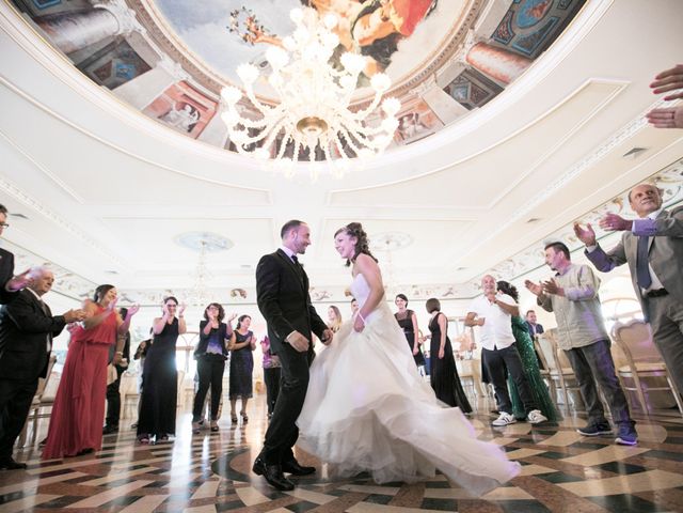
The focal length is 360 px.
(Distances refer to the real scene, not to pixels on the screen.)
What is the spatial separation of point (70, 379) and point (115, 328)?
0.57m

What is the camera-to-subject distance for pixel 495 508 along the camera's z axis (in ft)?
4.64

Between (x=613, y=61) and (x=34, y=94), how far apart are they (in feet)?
25.6

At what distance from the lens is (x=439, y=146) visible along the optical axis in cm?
646

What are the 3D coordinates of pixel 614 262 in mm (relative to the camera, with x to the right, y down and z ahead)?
(2028, 44, 2664)

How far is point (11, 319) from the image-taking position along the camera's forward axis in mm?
2758

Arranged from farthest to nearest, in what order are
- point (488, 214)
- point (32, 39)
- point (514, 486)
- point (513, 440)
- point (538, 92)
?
1. point (488, 214)
2. point (538, 92)
3. point (32, 39)
4. point (513, 440)
5. point (514, 486)

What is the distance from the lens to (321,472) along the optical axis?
222 centimetres

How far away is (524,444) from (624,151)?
6.32 meters

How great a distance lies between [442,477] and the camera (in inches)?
75.8

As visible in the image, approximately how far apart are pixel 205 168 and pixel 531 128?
5.83 m

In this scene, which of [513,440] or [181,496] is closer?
[181,496]

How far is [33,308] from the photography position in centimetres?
291

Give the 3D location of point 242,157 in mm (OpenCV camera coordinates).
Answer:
(-1838, -1838, 6668)

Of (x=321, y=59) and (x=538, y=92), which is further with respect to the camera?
(x=538, y=92)

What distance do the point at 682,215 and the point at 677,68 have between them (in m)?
0.95

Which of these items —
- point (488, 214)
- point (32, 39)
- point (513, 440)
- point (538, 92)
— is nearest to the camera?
point (513, 440)

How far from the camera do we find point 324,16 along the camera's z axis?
15.5ft

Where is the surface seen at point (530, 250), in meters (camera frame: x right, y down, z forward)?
(5.78, -0.18, 10.92)

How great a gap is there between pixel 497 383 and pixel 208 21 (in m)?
6.12

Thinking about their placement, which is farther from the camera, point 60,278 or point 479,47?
point 60,278

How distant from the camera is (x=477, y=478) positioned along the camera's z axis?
5.13 feet

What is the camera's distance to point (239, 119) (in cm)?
479
